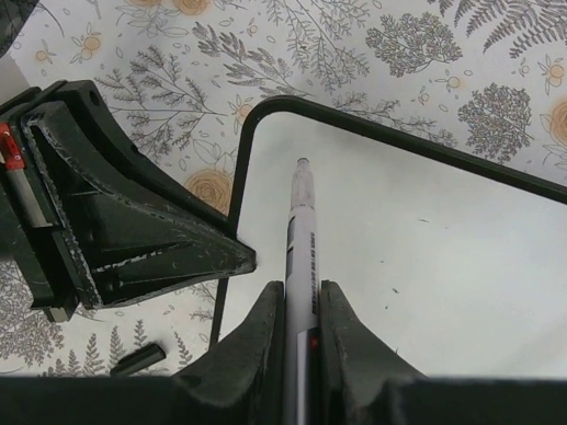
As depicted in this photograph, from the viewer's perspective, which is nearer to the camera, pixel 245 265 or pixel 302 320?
pixel 302 320

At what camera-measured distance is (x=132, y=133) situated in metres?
0.381

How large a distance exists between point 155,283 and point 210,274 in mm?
28

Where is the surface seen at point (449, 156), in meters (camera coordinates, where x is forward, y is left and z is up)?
(0.189, -0.067, 0.023)

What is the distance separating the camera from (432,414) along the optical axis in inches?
1.26

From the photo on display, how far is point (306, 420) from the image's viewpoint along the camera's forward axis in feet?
0.301

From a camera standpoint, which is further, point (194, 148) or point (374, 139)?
point (194, 148)

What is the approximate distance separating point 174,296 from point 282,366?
0.891 ft

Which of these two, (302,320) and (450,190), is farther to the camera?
(450,190)

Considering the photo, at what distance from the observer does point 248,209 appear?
229 mm

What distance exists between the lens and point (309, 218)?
155mm

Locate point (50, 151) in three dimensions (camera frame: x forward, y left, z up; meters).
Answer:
(0.203, 0.097, 0.025)

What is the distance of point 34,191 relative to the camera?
0.670 ft

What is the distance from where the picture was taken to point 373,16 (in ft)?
1.247

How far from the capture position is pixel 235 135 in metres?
0.375

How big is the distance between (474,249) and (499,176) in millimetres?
37

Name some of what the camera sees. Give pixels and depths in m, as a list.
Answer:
- marker (301, 229): 0.150 m

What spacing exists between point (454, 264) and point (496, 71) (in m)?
0.221
